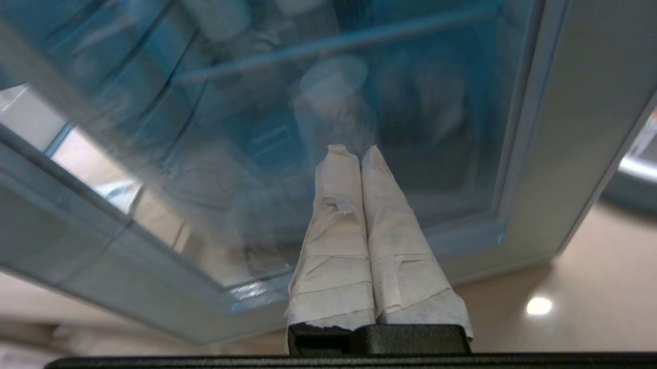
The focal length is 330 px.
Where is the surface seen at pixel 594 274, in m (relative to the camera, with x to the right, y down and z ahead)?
(0.254, 0.086, 0.317)

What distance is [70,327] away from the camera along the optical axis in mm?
448

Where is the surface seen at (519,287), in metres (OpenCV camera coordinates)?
(0.186, 0.101, 0.326)

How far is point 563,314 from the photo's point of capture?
304 millimetres

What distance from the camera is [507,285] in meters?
0.329

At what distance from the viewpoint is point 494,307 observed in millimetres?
320

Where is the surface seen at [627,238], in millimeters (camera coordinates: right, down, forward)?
(297, 53, 329)

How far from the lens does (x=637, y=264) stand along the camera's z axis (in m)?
0.314

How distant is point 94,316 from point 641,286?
609mm

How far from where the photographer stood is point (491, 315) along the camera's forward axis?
31.7 centimetres

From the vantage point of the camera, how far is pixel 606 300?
11.90 inches

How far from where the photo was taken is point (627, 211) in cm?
33.4

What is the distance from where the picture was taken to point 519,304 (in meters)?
0.316
